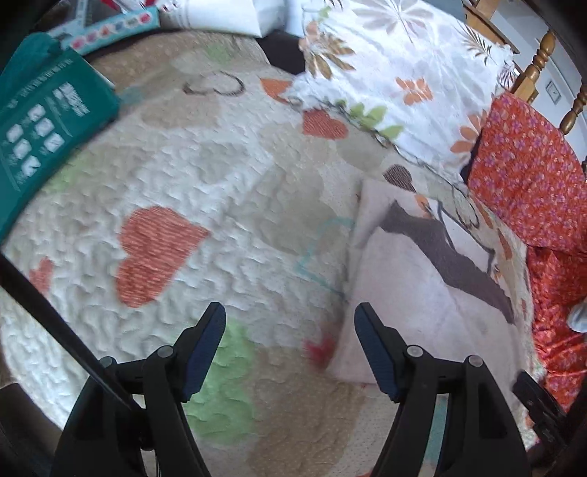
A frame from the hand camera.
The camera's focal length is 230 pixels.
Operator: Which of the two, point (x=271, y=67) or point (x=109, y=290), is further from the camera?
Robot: point (x=271, y=67)
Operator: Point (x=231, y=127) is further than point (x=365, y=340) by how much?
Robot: about 16 cm
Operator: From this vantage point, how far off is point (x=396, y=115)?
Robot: about 33 cm
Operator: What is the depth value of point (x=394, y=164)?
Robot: about 34 cm
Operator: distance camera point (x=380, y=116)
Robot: about 33 cm
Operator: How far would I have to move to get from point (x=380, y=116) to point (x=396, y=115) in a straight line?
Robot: about 3 cm
